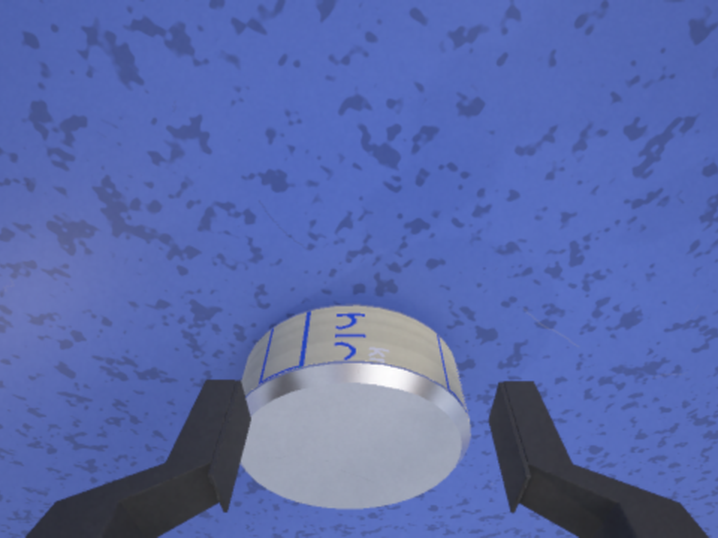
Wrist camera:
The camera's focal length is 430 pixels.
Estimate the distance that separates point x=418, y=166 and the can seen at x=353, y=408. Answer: Looks like 8 centimeters.
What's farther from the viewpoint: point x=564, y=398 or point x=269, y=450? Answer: The more distant is point x=564, y=398.
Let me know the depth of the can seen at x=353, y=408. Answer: 14 centimeters, roughly.
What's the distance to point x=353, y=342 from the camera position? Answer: Roughly 14 centimeters.
